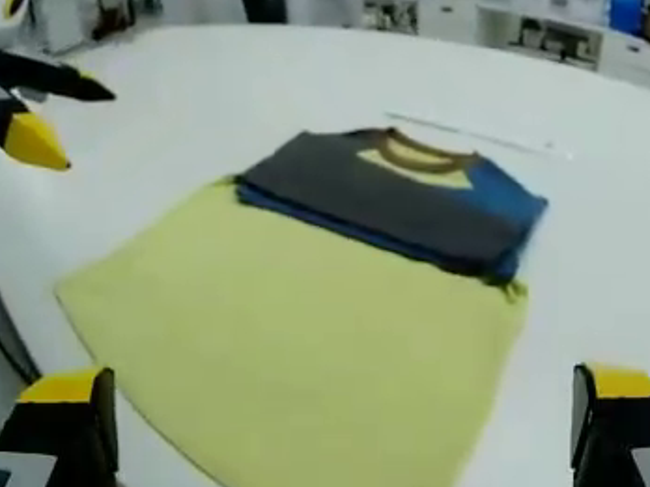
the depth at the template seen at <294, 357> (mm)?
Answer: Approximately 273 millimeters.
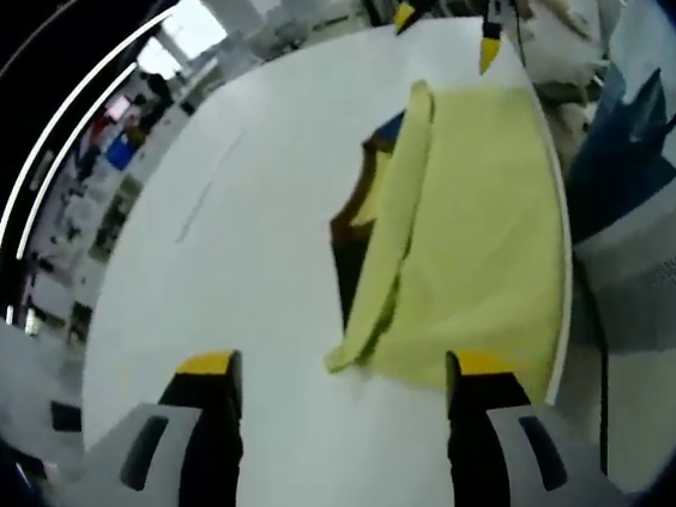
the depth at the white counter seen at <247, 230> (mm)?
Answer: Approximately 334 millimeters.
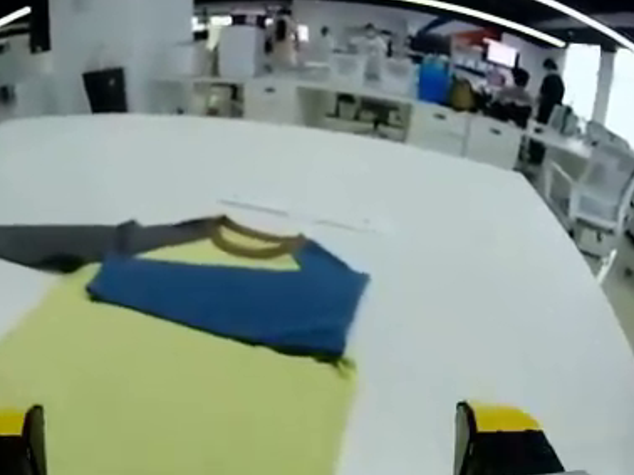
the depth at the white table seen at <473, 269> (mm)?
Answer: Approximately 507 millimeters.
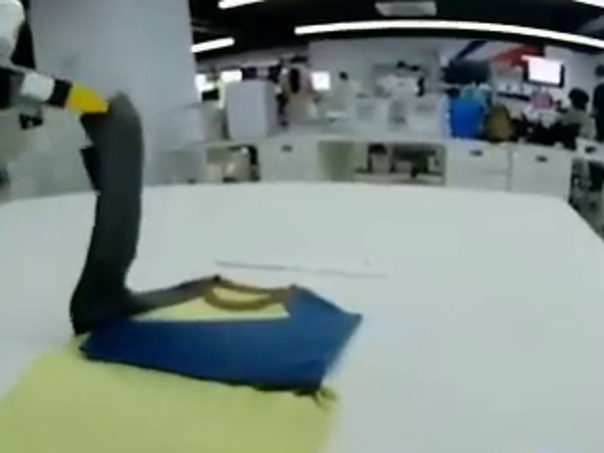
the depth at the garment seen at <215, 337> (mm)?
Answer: Approximately 463 millimeters.
